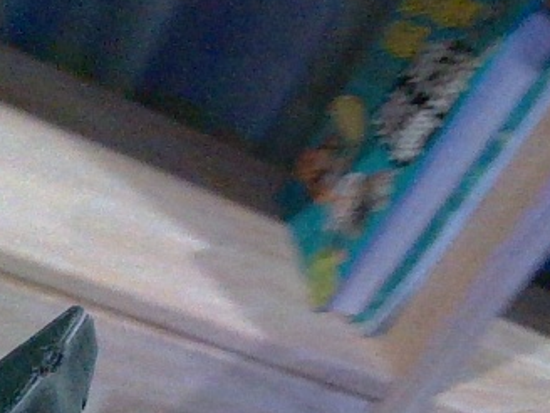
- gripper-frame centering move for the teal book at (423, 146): Right by 72 mm, then down by 116 mm.
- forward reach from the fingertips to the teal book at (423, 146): 309 mm.
